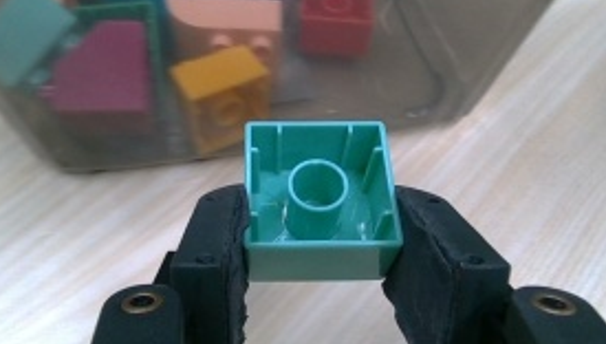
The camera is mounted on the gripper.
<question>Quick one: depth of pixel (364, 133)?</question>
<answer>10.6 cm</answer>
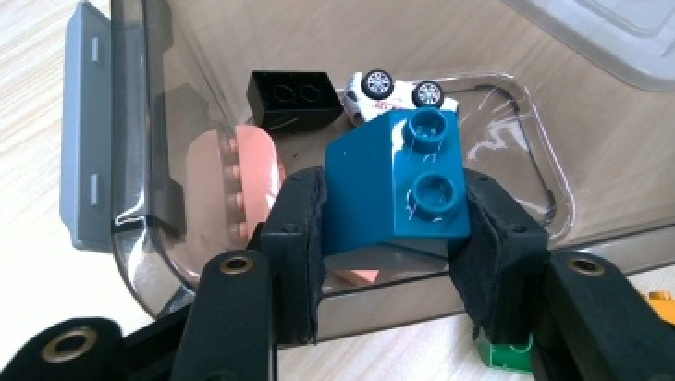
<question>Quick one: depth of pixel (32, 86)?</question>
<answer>25.7 cm</answer>
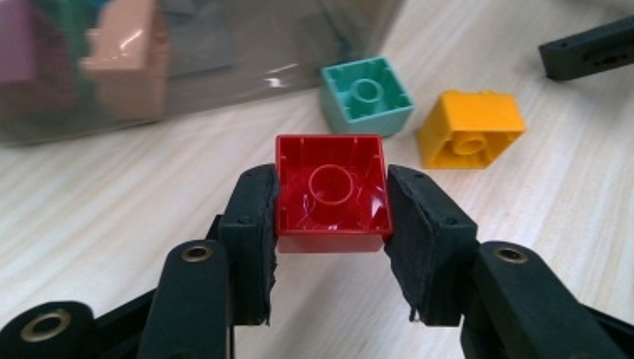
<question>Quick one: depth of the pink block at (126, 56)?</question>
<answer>12.8 cm</answer>
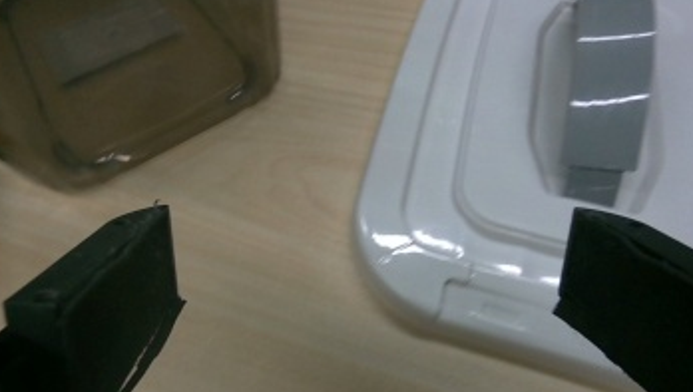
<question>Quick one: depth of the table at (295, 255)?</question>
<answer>16.6 cm</answer>
